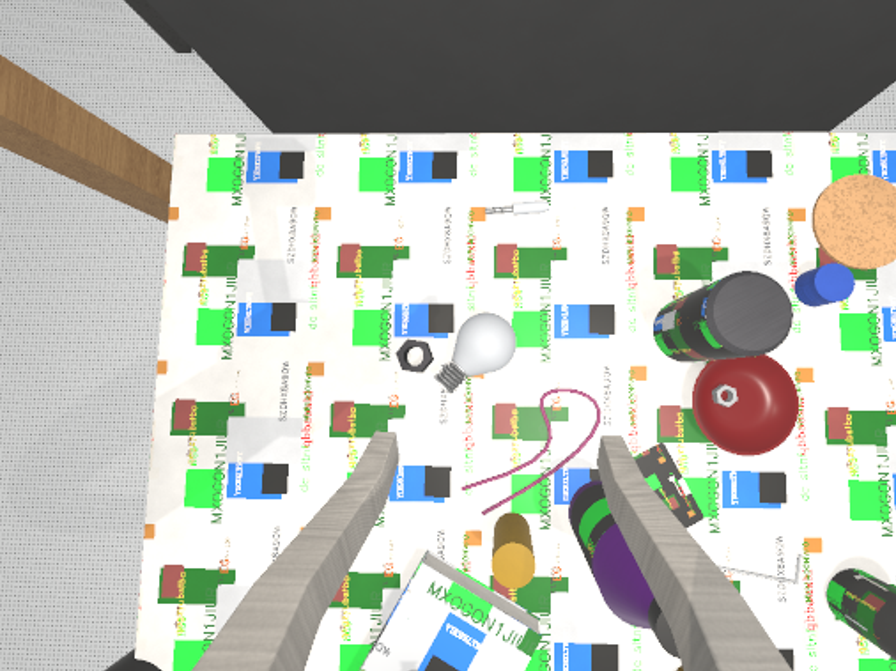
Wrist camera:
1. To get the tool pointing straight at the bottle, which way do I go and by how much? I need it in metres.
right 0.078 and down 0.166
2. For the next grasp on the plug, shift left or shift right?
right
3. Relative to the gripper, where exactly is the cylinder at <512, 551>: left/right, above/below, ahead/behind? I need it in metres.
right 0.011, down 0.221 and forward 0.115
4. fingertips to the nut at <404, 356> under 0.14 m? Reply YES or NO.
NO
